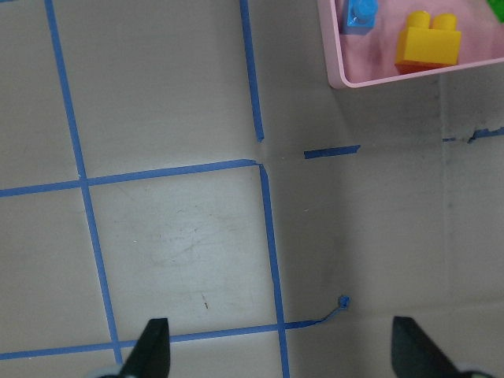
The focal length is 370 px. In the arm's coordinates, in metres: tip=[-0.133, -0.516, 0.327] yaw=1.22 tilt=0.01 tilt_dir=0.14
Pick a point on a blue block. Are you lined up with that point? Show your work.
Blue block: at (359, 12)
Going straight down, the gripper lands at: (263, 202)
Gap right in the image ≈ 0.107 m
Gap up in the image ≈ 0.218 m
Image right, in the arm's axes = (cos(yaw), sin(yaw)) = (cos(1.22), sin(1.22)) = (0.344, 0.939)
Image up, in the arm's axes = (-sin(yaw), cos(yaw)) = (-0.939, 0.344)
Move = gap right × image right + gap up × image up = 0.107 × (0.344, 0.939) + 0.218 × (-0.939, 0.344) = (-0.168, 0.175) m
New position = tip + move = (-0.133, -0.516) + (-0.168, 0.175) = (-0.301, -0.341) m
Length of the move = √((-0.168)² + 0.175²) = 0.243 m
Lined up (within 0.02 m)? 0.243 ≥ 0.02, so no
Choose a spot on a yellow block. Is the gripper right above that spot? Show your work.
Yellow block: at (433, 47)
Going straight down, the gripper lands at: (263, 202)
Gap right in the image ≈ 0.202 m
Gap up in the image ≈ 0.186 m
Image right, in the arm's axes = (cos(yaw), sin(yaw)) = (cos(1.22), sin(1.22)) = (0.344, 0.939)
Image up, in the arm's axes = (-sin(yaw), cos(yaw)) = (-0.939, 0.344)
Move = gap right × image right + gap up × image up = 0.202 × (0.344, 0.939) + 0.186 × (-0.939, 0.344) = (-0.105, 0.254) m
New position = tip + move = (-0.133, -0.516) + (-0.105, 0.254) = (-0.238, -0.262) m
Length of the move = √((-0.105)² + 0.254²) = 0.275 m
Lined up (within 0.02 m)? 0.275 ≥ 0.02, so no
